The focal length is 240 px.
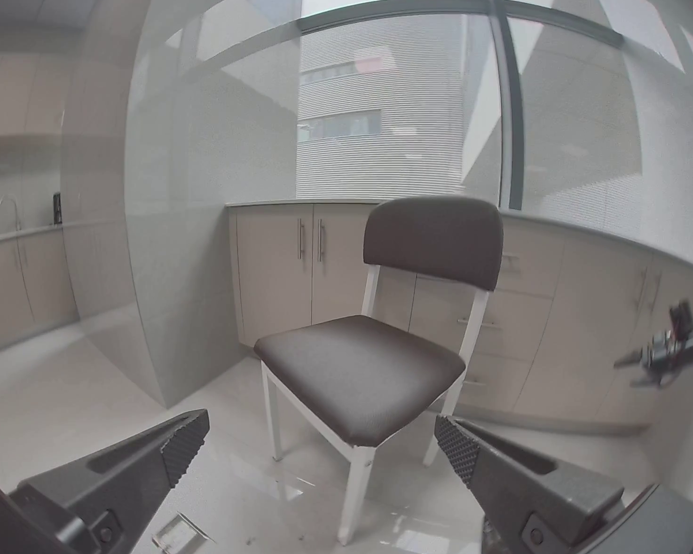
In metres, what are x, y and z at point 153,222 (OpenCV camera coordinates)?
(-0.634, -0.195, 0.650)

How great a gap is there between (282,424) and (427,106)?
1658mm

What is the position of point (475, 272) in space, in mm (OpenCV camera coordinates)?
(288, -14, 519)

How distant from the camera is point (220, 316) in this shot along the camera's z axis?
999mm

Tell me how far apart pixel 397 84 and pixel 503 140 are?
0.637 m

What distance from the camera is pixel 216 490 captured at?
477mm

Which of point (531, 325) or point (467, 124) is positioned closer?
point (531, 325)

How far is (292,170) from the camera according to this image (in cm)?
140.3

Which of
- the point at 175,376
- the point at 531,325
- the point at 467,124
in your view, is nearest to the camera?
the point at 531,325

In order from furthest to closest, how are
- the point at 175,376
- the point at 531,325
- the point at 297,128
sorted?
the point at 297,128, the point at 175,376, the point at 531,325

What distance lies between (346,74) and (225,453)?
76.96 inches

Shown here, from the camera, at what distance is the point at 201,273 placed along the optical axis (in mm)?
875

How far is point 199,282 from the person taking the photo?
0.870 m

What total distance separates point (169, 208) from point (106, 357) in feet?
3.428

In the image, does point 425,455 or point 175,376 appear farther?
point 175,376

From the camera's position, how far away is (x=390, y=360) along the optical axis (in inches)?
19.60

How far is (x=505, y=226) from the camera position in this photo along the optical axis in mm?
650

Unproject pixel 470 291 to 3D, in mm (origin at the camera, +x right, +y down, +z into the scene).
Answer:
(394, 41, 732)

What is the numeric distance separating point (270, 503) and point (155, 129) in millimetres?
1211

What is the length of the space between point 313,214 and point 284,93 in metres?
0.944

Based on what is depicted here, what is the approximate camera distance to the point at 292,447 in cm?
68.8

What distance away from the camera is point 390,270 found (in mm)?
808

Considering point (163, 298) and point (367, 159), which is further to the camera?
point (367, 159)
